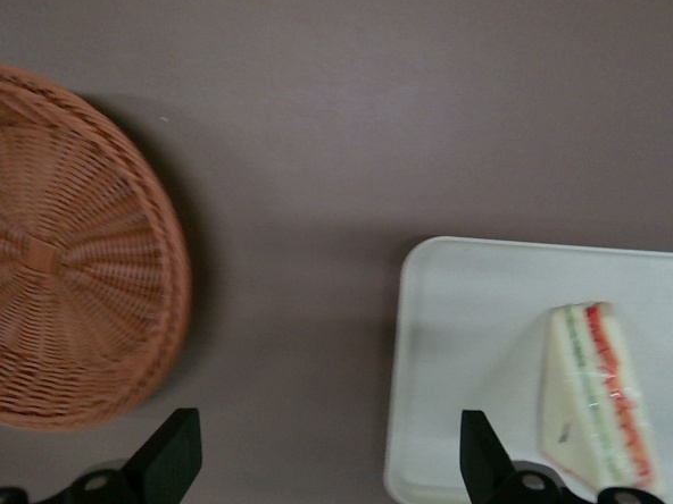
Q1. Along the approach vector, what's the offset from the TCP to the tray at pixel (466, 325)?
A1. 21.6 cm

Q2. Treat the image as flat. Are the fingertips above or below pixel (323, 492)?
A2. Above

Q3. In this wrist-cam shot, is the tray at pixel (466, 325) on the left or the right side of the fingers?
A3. Right

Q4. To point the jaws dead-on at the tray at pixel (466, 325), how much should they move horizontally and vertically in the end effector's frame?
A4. Right 10.0 cm / down 2.8 cm

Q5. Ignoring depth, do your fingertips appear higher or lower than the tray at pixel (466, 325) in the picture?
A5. Lower

